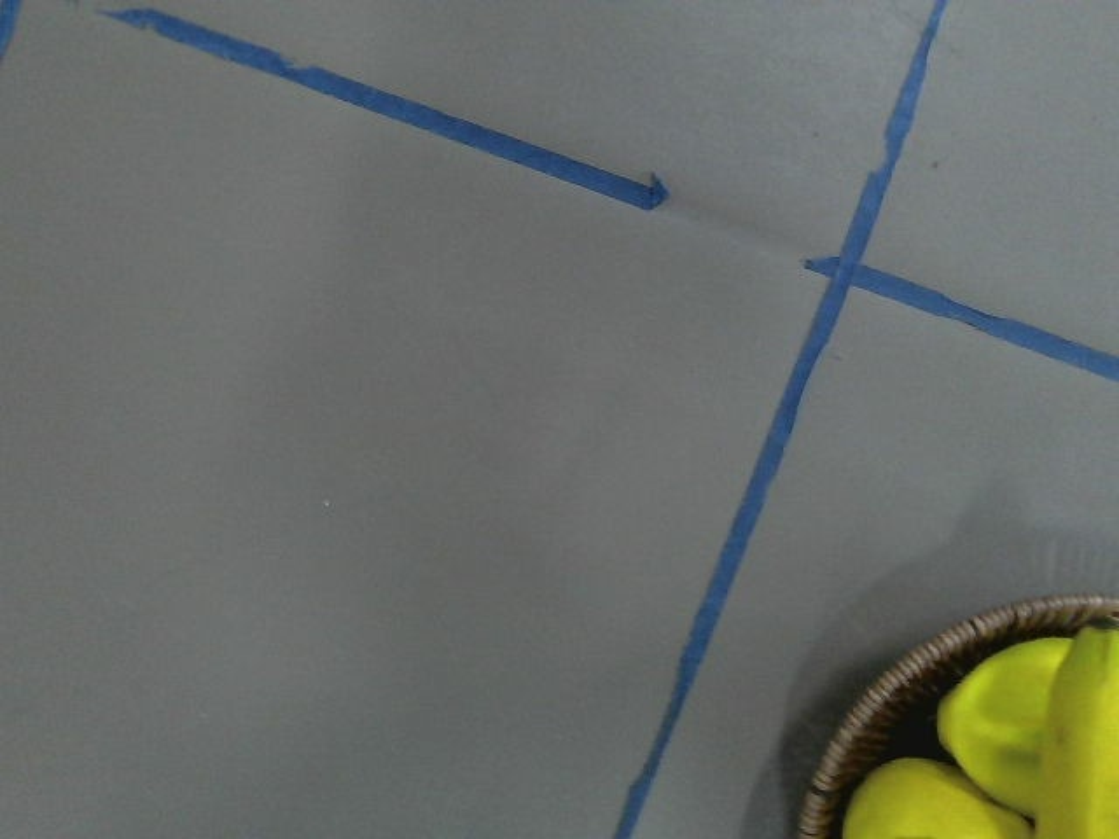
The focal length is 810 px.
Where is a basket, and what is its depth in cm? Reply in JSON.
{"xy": [887, 724], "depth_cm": 34.6}
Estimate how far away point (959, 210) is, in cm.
36.0
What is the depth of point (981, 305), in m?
0.362
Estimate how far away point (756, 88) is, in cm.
36.0
